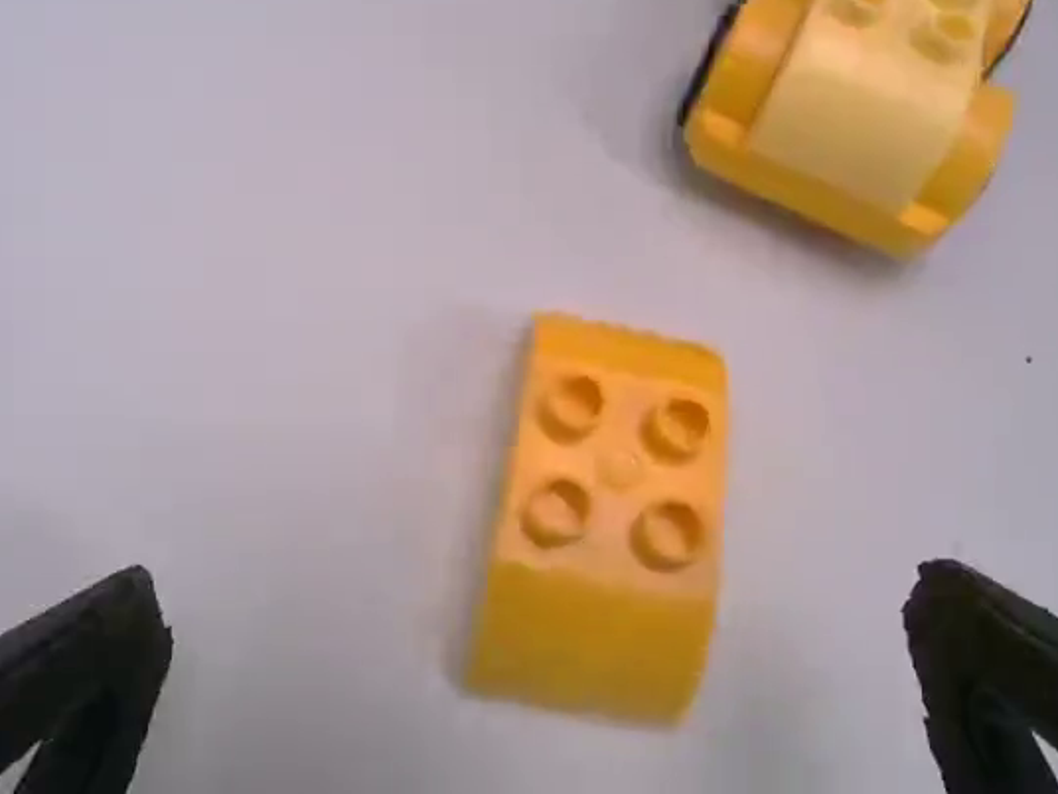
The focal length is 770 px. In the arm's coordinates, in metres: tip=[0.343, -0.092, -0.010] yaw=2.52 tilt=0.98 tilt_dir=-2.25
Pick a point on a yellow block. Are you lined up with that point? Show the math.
Yellow block: pixel (595, 611)
Spot straight below the gripper: (532, 623)
Gap right in the image ≈ 0.008 m
Gap up in the image ≈ 0.002 m
Image right, in the arm's axes = (cos(yaw), sin(yaw)) = (cos(2.52), sin(2.52)) = (-0.813, 0.582)
Image up, in the arm's axes = (-sin(yaw), cos(yaw)) = (-0.582, -0.813)
Move = gap right × image right + gap up × image up = 0.008 × (-0.813, 0.582) + 0.002 × (-0.582, -0.813) = (-0.008, 0.003) m
Goal = tip + move = (0.343, -0.092) + (-0.008, 0.003) = (0.335, -0.089) m
Distance to move = √((-0.008)² + 0.003²) = 0.009 m
Lined up (within 0.02 m)? 0.009 < 0.02, so yes
